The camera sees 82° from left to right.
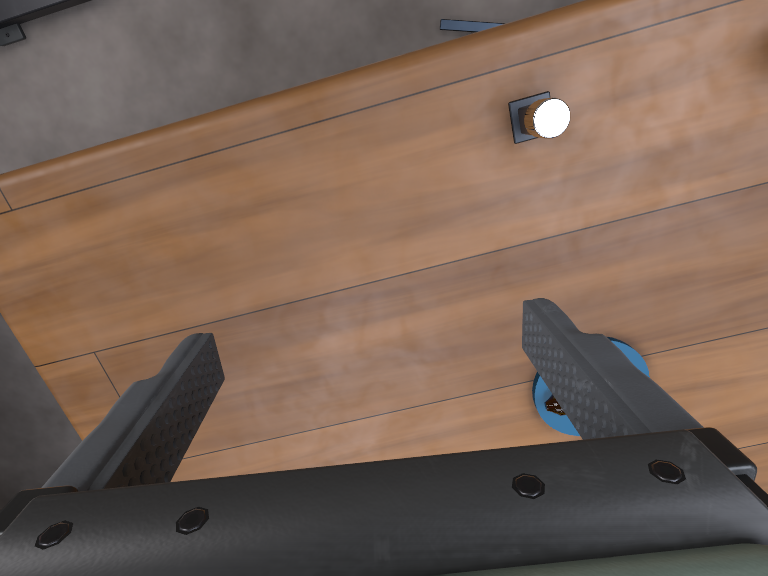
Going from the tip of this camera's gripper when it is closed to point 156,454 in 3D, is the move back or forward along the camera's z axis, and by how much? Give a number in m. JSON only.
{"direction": "back", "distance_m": 0.049}

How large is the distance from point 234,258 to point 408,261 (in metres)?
0.152

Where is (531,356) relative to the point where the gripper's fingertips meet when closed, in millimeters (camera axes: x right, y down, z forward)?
(57, 5, -7)

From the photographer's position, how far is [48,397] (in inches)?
50.85

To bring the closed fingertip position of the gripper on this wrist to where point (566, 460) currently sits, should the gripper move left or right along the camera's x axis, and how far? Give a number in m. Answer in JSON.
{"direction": "right", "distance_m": 0.034}

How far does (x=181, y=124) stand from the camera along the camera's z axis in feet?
1.151

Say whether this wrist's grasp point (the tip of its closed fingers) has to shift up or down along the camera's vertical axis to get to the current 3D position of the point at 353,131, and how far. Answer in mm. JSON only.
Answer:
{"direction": "up", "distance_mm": 142}

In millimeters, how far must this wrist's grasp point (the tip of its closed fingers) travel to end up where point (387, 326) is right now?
250

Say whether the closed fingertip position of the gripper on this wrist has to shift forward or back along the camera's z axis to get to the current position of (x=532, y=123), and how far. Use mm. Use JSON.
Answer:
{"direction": "forward", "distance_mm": 143}

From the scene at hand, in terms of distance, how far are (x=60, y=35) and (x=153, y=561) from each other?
4.122ft

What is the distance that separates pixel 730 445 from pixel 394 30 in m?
1.049

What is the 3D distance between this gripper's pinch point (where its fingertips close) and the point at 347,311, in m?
0.245

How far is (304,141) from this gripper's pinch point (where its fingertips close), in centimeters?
24.0

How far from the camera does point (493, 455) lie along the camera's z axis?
73mm

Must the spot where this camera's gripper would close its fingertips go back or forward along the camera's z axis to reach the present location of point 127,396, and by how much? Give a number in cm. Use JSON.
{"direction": "back", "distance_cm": 4.0}

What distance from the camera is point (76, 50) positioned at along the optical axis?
0.965 metres

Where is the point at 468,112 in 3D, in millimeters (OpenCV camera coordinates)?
(66, -136, 345)

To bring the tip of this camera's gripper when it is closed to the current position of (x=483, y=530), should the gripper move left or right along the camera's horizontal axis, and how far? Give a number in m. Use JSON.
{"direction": "right", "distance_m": 0.018}

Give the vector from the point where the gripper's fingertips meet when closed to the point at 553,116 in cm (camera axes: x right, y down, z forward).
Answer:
(12.1, -13.6, 14.1)

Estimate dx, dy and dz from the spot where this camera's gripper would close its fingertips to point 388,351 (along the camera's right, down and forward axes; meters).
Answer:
(0.009, 0.041, 0.259)
